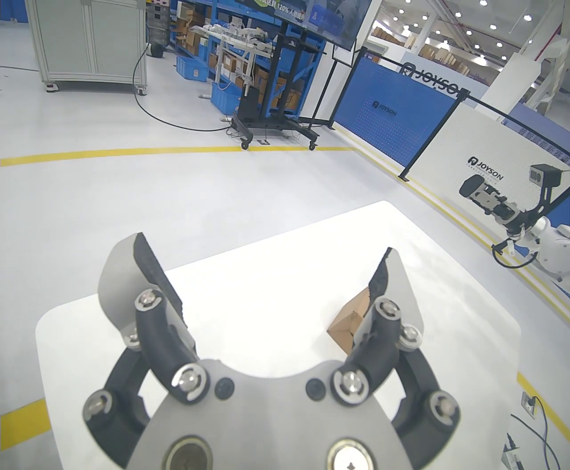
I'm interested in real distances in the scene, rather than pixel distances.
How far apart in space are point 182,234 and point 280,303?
0.942 metres

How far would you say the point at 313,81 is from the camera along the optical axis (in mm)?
2813

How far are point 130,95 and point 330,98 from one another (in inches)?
106.55

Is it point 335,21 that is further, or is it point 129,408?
point 335,21

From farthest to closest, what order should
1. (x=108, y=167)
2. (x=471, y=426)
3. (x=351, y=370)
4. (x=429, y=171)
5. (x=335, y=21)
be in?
(x=429, y=171), (x=335, y=21), (x=108, y=167), (x=471, y=426), (x=351, y=370)

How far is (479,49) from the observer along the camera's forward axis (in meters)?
3.712

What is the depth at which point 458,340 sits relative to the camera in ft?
1.504

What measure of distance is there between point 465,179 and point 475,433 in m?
2.904

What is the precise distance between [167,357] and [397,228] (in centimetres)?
79.2

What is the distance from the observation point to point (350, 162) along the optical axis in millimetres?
2727

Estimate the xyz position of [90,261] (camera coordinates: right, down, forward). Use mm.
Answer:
(-800, 101, 904)

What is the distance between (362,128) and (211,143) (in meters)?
2.400

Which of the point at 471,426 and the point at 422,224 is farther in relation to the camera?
the point at 422,224

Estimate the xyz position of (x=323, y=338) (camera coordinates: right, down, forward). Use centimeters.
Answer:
(8.8, 17.2, 36.3)

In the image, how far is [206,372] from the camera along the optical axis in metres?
0.059

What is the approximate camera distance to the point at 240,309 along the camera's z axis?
0.350 m

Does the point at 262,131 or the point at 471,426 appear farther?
the point at 262,131

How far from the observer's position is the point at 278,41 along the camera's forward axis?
1.813m

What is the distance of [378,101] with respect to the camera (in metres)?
2.896

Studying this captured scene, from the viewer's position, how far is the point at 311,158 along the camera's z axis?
2.447 m

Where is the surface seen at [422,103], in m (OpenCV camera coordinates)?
(1.847, -1.664, 2.485)

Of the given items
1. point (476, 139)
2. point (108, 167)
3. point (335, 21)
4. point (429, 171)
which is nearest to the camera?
point (108, 167)

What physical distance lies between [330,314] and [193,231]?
0.994 m
